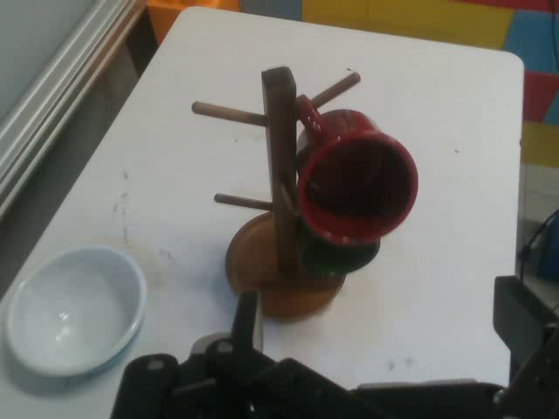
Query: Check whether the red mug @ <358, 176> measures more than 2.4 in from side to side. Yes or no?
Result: Yes.
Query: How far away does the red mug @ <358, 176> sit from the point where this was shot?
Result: 50.4 cm from the camera.
